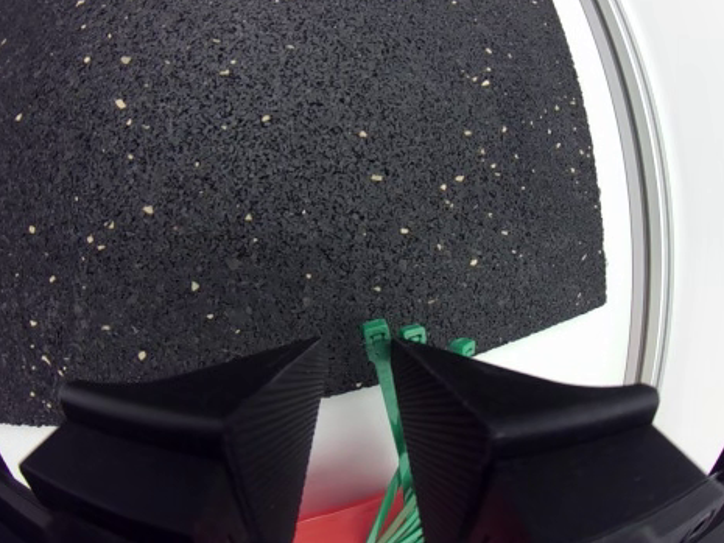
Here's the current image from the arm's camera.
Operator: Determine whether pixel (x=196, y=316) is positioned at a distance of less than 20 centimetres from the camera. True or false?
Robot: true
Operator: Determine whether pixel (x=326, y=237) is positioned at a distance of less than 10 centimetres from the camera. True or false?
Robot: false
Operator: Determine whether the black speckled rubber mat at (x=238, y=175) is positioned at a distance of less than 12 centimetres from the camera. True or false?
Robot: false
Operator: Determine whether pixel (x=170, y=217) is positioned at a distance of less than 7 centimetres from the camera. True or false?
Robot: false
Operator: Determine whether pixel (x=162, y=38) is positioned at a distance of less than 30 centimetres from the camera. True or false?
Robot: true
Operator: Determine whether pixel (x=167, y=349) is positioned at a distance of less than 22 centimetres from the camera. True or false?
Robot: true
